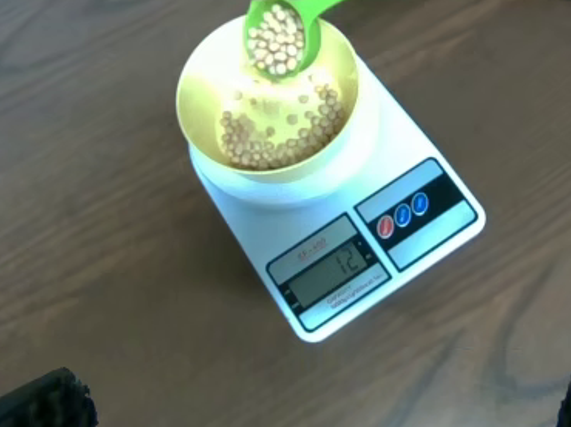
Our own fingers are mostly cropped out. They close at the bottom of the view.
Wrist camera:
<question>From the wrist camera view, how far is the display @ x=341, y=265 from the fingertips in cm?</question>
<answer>24.4</answer>
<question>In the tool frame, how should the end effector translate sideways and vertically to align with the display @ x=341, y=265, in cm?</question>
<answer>right: 0.8 / down: 9.8</answer>
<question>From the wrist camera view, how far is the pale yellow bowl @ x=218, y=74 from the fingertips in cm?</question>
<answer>30.0</answer>
